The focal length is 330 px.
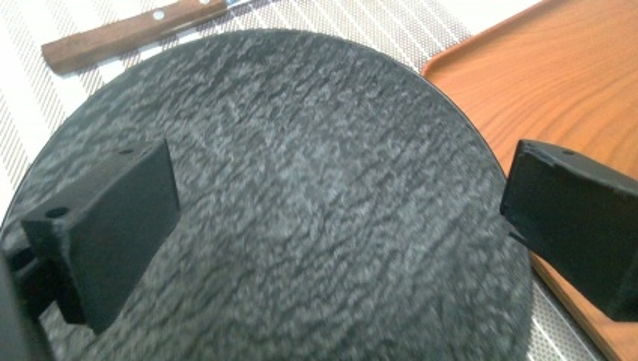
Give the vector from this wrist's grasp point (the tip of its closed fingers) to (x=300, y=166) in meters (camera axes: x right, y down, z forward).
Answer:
(-0.014, -0.002, 0.045)

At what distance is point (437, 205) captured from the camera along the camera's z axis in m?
0.147

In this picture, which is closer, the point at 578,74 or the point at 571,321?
the point at 571,321

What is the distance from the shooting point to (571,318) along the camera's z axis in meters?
0.150

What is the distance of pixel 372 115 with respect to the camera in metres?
0.161

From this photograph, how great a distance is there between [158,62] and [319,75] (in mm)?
77

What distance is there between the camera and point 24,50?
0.576 feet

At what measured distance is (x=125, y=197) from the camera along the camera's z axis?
66 millimetres

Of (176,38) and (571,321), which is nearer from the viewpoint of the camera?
(571,321)

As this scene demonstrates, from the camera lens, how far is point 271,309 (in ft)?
0.424

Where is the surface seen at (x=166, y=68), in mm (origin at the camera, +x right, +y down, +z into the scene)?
(-73, -53, 154)

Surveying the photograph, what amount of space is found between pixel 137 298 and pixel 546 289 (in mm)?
181

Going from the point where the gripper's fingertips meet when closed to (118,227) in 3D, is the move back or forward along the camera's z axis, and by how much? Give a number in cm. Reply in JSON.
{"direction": "back", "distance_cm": 4.3}

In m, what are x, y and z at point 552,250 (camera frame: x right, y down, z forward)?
(0.054, 0.016, 0.075)

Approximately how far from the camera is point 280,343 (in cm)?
12.4

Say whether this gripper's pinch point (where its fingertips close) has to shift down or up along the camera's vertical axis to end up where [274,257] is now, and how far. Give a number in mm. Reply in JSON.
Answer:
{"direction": "down", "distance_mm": 37}

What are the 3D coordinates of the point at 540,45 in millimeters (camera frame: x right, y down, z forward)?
(140, -85, 204)

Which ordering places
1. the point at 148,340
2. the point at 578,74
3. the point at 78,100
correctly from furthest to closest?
the point at 578,74 > the point at 78,100 > the point at 148,340

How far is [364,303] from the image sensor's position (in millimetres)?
132

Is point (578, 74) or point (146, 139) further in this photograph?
point (578, 74)

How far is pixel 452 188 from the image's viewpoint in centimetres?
14.9

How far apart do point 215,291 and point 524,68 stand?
0.211m

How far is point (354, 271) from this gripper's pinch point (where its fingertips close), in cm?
5.3

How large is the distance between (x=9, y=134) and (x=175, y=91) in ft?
0.279

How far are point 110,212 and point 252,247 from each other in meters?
0.079

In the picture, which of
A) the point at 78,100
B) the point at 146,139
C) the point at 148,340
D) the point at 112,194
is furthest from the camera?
the point at 78,100

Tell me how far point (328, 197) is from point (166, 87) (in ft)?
0.302
